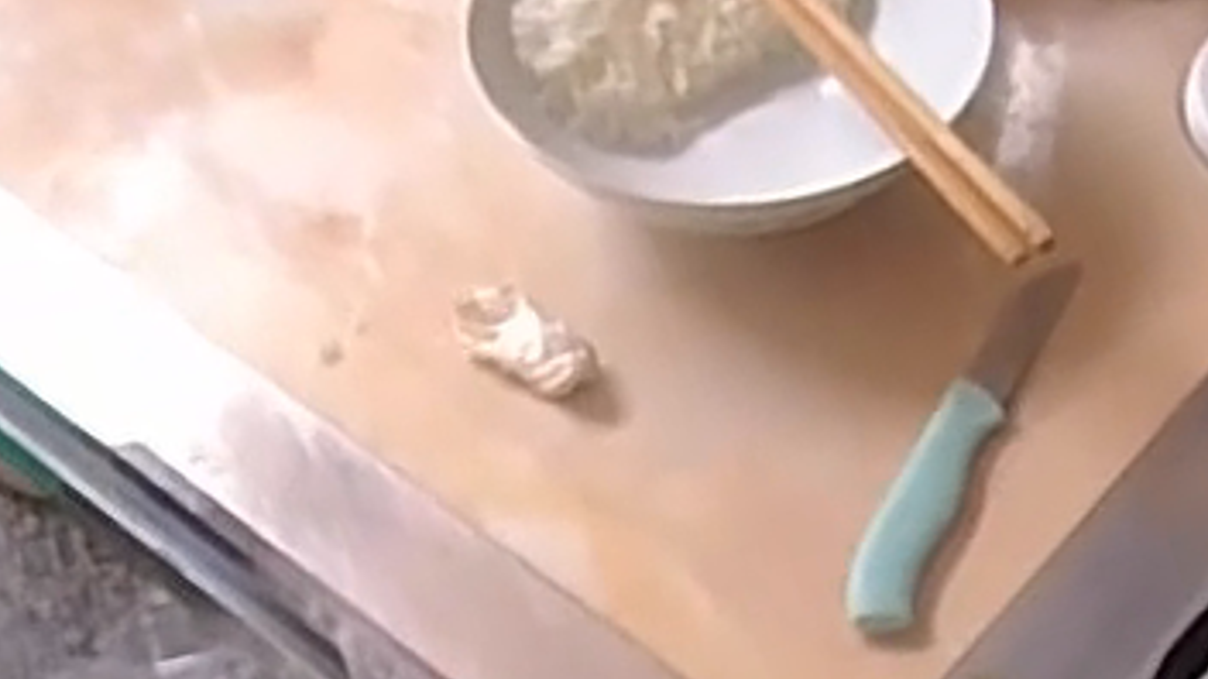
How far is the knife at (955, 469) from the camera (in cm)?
56.8
